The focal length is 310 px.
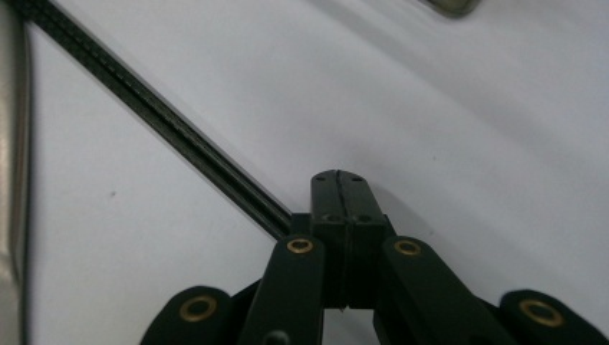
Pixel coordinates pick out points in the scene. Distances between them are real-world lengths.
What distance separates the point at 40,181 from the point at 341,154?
4.34 inches

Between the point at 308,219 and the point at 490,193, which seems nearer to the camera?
the point at 308,219

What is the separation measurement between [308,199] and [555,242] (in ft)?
0.279

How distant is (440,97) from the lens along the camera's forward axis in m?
0.119

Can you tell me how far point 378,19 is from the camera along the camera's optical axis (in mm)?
128

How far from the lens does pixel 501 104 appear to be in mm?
118

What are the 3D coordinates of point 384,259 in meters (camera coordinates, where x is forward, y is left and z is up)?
(0.068, -0.017, -0.019)

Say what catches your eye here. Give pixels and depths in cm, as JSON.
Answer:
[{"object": "chopsticks", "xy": [164, 121], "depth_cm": 11.8}]

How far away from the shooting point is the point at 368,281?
0.075 metres

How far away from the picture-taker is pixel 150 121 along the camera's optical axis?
0.118 meters

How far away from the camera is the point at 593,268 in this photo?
0.337 ft

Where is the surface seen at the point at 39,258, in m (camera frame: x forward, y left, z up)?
(0.106, 0.091, -0.029)

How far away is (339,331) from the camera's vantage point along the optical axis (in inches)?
3.37

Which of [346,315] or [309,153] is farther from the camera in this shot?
[309,153]

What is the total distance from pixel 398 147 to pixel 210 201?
0.231 feet

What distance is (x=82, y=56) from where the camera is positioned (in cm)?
12.6

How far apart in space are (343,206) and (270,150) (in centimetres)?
4.6
